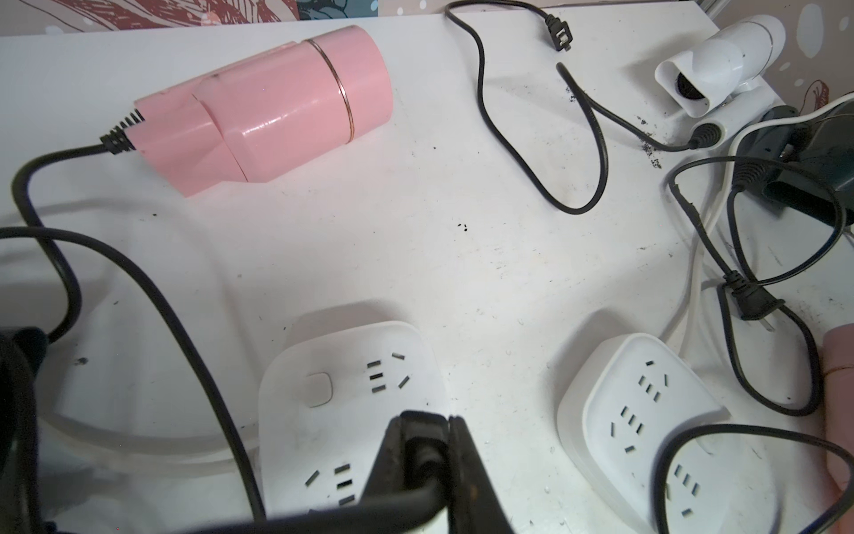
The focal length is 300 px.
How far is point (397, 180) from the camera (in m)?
0.251
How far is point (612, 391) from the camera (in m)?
0.188
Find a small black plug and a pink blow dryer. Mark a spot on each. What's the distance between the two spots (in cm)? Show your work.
Small black plug: at (757, 303), depth ≈ 25.5 cm
Pink blow dryer: at (238, 125), depth ≈ 17.9 cm
Offset in the image plane ≈ 41.0 cm
Depth offset = 25.5 − 17.9 = 7.6 cm
Distance = √(offset in the image plane² + depth offset²) = √(41.0² + 7.6²) = 41.7 cm
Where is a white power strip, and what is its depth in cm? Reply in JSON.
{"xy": [636, 395], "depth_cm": 19.0}
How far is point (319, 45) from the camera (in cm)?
19.8
